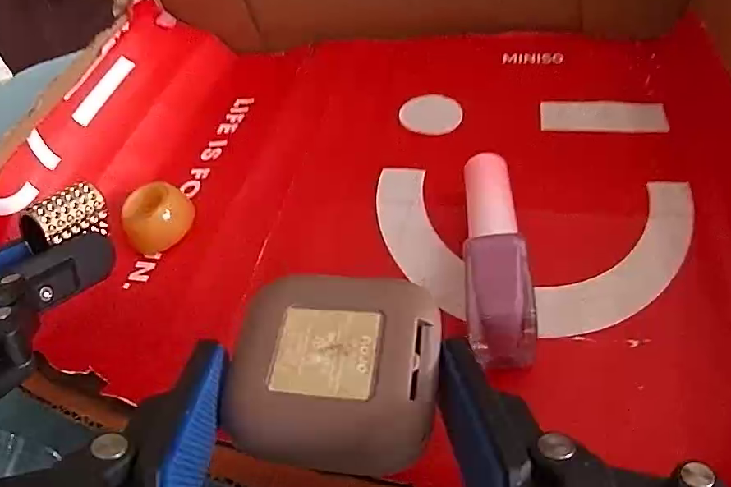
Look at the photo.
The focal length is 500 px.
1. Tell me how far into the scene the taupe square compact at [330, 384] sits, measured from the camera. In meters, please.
0.105 meters
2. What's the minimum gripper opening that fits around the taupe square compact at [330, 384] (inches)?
1.8 inches
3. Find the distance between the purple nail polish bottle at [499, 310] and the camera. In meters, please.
0.133 meters
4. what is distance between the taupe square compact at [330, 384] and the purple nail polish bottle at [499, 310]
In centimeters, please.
5.6 centimeters
